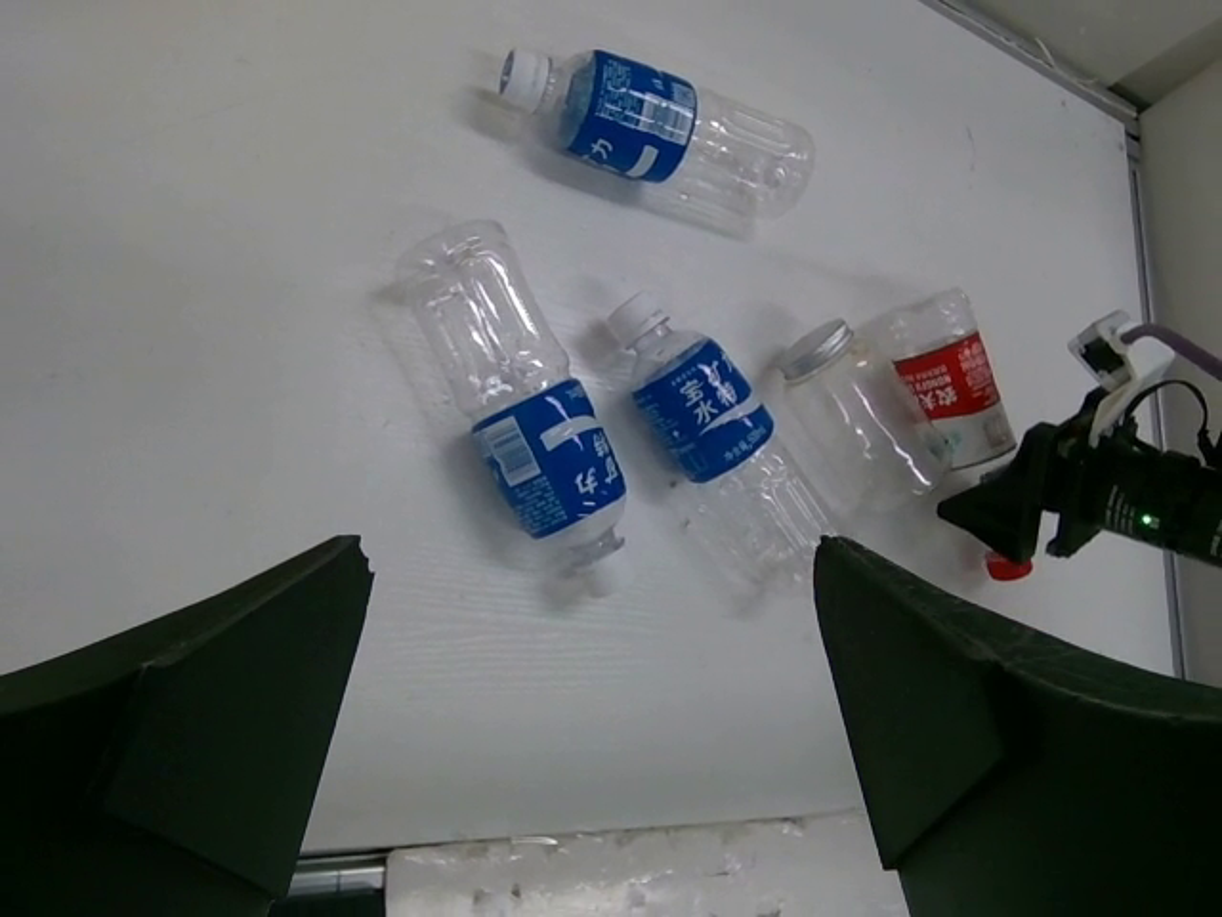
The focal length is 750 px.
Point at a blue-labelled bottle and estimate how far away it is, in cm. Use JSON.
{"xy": [760, 520], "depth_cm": 50.6}
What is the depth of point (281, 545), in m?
0.368
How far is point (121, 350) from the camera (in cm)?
34.8
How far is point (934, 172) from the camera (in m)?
0.653
